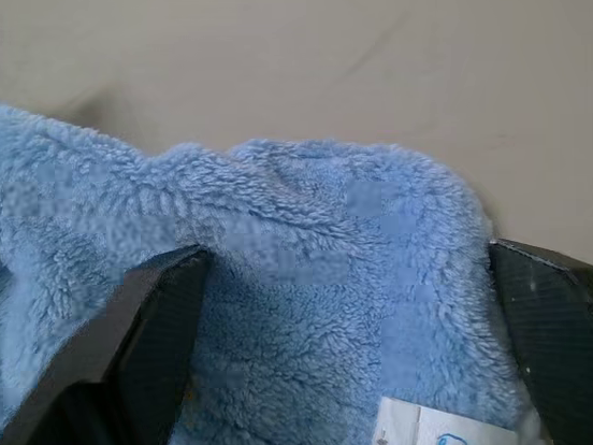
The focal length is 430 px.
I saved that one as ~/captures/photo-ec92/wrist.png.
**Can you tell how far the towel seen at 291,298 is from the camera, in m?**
0.097

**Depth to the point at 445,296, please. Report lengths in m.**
0.089

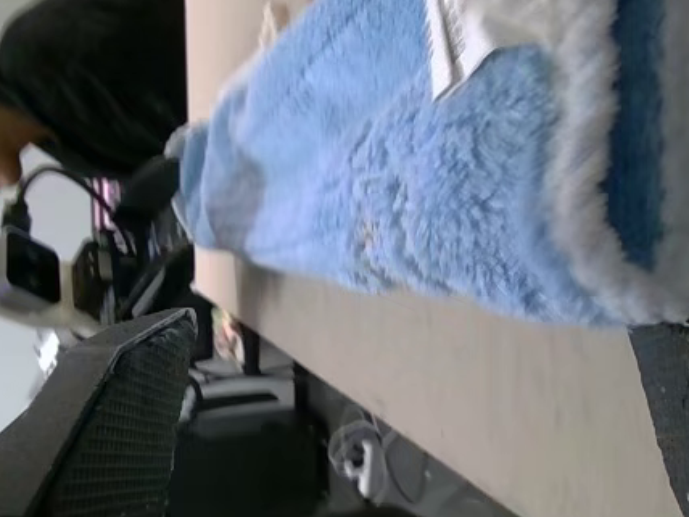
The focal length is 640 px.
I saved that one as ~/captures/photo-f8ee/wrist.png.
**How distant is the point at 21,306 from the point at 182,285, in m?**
0.092

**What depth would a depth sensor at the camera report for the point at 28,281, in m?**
0.358

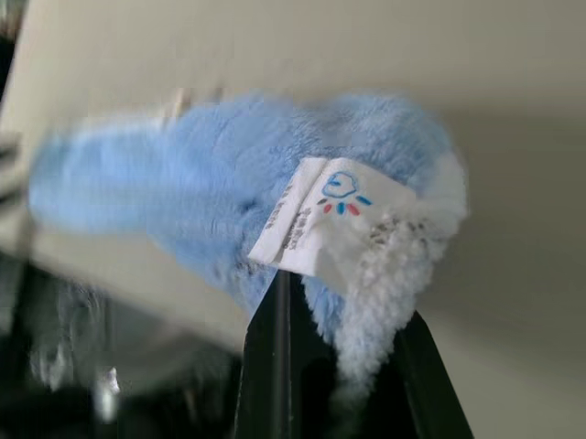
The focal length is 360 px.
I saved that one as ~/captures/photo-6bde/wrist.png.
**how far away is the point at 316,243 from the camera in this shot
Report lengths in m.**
0.067

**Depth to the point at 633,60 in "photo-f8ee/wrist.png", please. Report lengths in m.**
0.078

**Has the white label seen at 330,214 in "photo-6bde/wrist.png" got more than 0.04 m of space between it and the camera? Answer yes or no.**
Yes

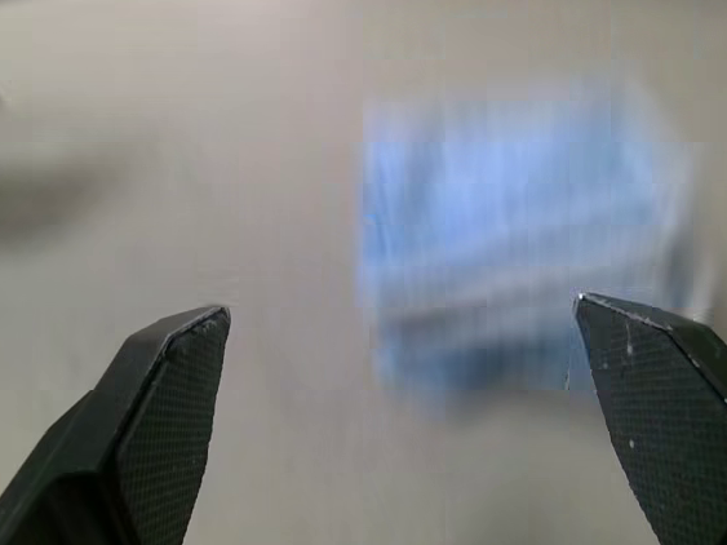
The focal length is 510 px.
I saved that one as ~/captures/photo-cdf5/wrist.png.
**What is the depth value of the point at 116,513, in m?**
0.058

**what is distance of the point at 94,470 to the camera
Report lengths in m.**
0.055

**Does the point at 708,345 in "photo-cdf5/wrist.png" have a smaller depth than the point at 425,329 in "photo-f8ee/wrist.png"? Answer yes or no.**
Yes

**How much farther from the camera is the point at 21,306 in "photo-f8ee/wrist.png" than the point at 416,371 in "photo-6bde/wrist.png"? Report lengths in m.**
0.296

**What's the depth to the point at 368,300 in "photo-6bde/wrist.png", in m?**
0.060

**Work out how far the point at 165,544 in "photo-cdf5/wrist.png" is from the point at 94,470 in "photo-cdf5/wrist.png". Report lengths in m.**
0.020

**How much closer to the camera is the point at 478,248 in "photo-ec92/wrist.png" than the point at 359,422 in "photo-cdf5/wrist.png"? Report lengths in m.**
0.076

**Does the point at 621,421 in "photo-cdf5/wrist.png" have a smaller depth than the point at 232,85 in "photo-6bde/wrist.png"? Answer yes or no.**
Yes

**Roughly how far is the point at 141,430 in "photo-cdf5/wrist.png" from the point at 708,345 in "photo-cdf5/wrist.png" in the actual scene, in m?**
0.078

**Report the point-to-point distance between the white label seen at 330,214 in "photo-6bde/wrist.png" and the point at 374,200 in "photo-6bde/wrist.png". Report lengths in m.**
0.009

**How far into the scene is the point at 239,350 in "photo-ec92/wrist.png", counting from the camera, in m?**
0.095

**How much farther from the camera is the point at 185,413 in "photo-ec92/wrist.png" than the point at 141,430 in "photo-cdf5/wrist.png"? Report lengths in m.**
0.027

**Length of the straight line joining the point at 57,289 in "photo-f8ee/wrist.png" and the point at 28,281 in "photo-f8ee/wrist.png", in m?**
0.019

